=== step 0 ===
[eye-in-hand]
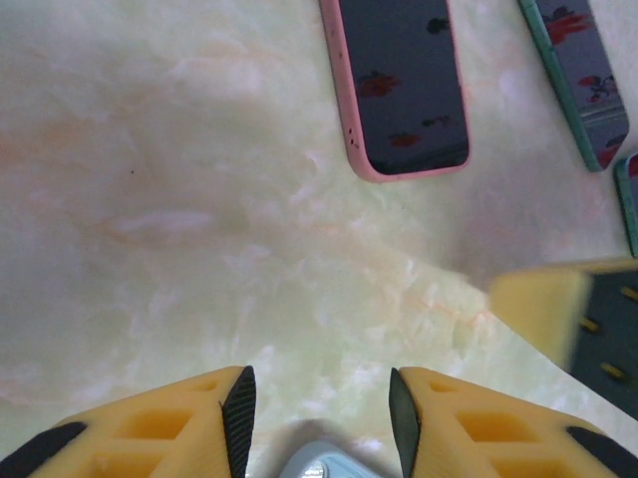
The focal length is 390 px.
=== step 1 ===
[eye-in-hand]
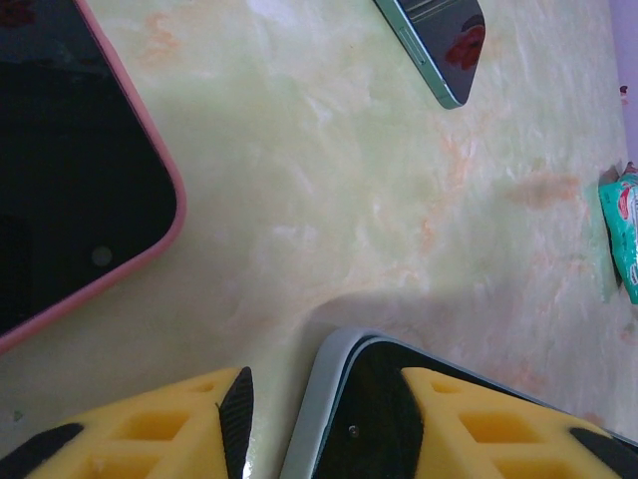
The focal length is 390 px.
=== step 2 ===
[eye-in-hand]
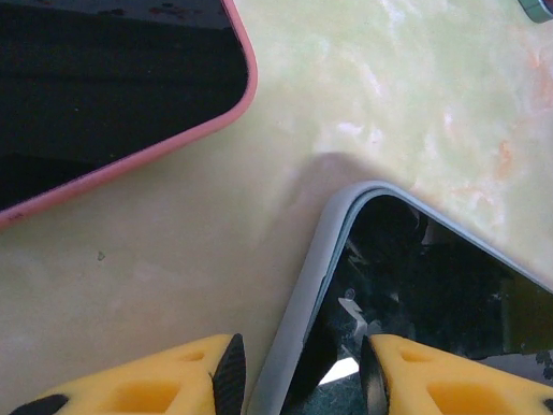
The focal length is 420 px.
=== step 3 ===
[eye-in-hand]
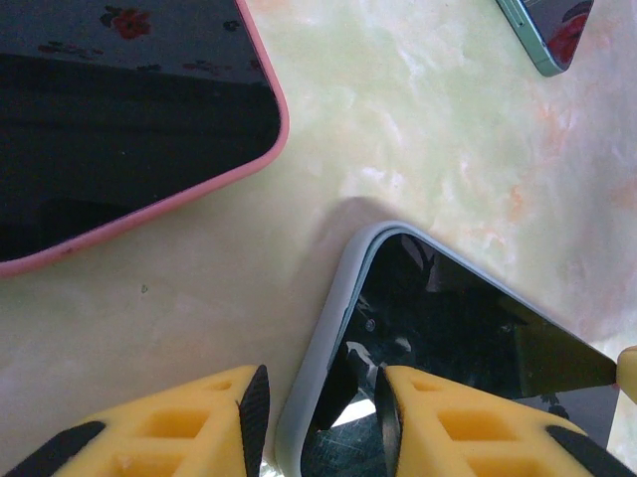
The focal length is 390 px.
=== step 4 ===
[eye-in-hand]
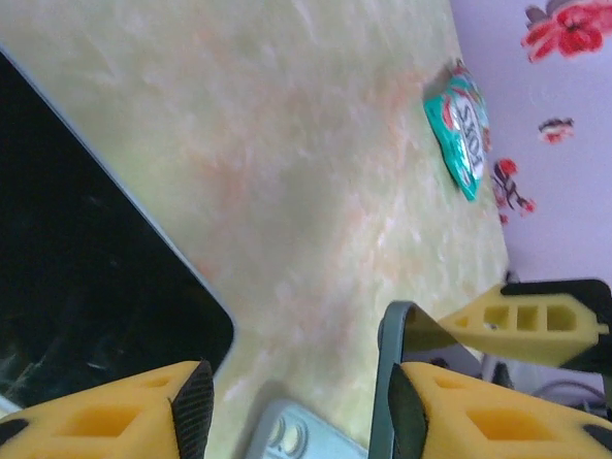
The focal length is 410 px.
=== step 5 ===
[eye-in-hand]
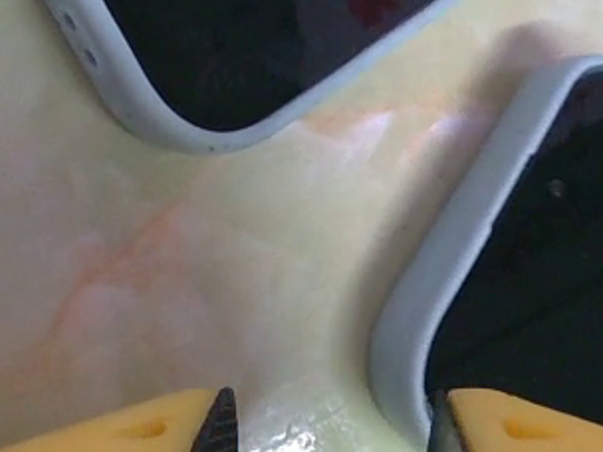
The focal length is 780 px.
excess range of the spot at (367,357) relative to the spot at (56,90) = 1.1 in
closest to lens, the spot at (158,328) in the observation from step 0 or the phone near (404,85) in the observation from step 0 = The spot at (158,328) in the observation from step 0
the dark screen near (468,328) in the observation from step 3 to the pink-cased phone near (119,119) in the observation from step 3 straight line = 4.5 in
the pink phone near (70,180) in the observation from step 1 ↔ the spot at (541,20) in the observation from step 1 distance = 14.5 in
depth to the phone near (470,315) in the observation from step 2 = 5.1 in
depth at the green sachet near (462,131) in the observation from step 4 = 18.0 in
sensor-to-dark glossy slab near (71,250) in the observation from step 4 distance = 5.1 in
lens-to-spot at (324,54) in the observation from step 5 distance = 3.9 in
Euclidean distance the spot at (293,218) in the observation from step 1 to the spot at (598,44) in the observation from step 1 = 21.3 in
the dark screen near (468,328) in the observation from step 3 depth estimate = 5.0 in
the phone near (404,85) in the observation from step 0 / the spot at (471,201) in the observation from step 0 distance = 3.0 in
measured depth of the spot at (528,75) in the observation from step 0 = 10.0 in
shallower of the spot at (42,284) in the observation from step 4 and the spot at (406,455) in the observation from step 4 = The spot at (406,455) in the observation from step 4
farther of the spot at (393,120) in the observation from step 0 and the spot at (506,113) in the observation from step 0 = The spot at (506,113) in the observation from step 0
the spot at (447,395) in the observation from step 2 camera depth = 2.7 in
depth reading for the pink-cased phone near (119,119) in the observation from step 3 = 2.9 in
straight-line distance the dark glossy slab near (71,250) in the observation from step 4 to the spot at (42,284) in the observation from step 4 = 0.5 in
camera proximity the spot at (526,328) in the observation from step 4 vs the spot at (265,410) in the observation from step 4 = The spot at (526,328) in the observation from step 4
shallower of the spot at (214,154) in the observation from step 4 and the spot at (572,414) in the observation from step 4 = The spot at (572,414) in the observation from step 4
